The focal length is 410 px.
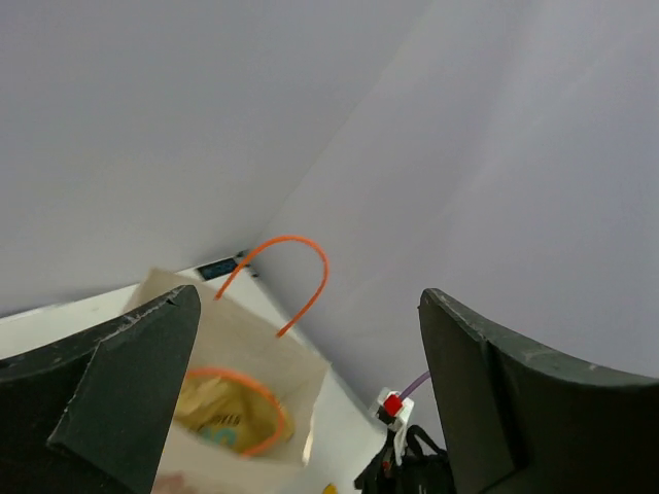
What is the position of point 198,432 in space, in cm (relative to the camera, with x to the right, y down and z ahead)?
(-11.4, 16.7, 37.0)

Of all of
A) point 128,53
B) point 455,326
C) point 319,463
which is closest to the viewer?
point 455,326

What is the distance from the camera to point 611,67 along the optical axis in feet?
1.701

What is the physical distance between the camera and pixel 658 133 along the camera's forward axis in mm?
508

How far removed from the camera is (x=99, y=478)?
0.284 ft

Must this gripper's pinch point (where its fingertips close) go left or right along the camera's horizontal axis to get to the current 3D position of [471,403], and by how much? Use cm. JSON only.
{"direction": "right", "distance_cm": 4.2}

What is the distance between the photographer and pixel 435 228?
2.281 feet

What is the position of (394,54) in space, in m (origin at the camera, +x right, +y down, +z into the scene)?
(0.122, -0.330, 0.673)

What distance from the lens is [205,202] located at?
64.9 cm

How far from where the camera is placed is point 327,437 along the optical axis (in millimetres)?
690

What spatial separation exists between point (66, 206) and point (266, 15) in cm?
31.3

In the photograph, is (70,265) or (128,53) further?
(70,265)

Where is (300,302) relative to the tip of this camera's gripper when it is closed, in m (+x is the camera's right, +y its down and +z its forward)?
(-0.042, 0.095, 0.735)

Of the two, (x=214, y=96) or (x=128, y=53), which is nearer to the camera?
(x=128, y=53)

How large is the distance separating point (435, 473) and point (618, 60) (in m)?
0.563

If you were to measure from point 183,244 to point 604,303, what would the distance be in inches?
26.35

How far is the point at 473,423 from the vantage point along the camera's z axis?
0.096 metres

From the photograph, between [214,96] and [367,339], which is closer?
[214,96]

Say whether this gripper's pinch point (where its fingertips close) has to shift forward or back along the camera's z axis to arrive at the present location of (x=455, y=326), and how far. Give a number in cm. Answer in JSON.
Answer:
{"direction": "back", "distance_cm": 4.1}

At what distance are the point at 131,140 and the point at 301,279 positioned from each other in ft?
1.609

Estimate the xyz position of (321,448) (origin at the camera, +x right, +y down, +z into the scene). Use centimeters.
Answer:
(0.0, 32.8, 66.9)

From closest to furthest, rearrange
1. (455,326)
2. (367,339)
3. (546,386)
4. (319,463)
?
(546,386)
(455,326)
(319,463)
(367,339)

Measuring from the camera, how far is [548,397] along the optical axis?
0.064 m

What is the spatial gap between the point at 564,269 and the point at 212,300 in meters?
0.511

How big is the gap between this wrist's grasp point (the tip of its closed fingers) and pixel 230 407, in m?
0.290

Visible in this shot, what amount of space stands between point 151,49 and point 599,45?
0.546 m

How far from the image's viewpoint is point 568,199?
57.8 centimetres
